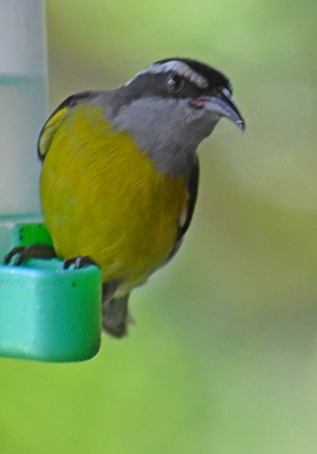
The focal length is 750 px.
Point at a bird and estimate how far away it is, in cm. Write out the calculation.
Position in the image: (127, 175)
Edge pixels: (102, 325), (182, 59)
Apparent span = √((182 − 102)² + (325 − 59)²) = 278 px
Actual span ≈ 8.4 cm
Distance = focal length × actual span / apparent span = 750 × 8.4 / 278 = 22.7 cm
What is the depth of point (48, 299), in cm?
17.9
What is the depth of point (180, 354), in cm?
28.4
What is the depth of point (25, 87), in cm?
21.6
